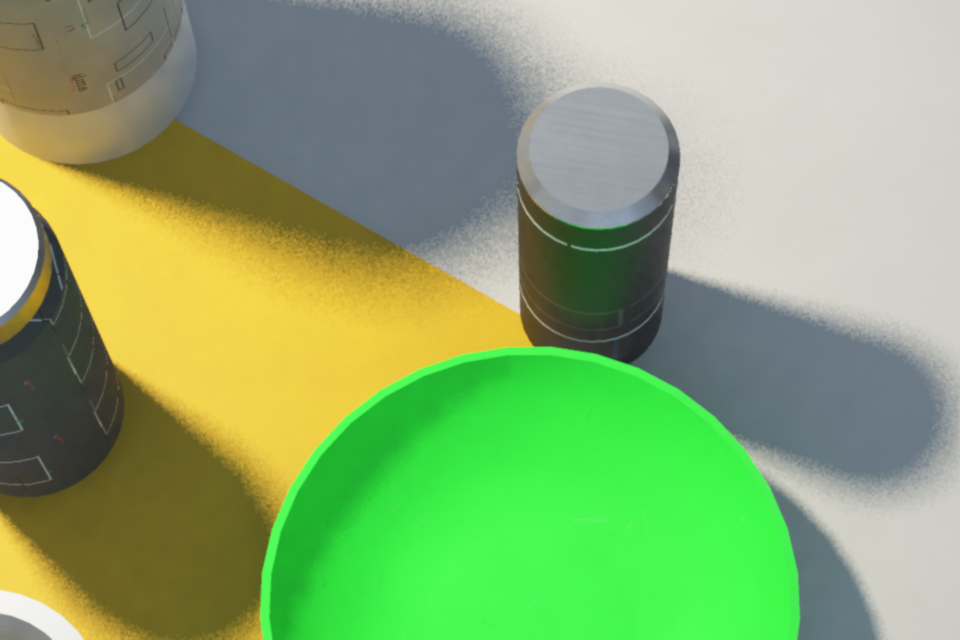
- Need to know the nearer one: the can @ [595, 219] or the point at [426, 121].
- The can @ [595, 219]
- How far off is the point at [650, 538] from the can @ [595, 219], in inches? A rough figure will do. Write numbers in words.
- Six inches
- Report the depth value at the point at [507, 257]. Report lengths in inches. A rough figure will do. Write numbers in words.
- Thirty-five inches
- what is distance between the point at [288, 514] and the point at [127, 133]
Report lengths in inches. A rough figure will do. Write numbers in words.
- Seven inches
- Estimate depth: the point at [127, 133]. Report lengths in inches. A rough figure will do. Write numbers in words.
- Thirty-six inches
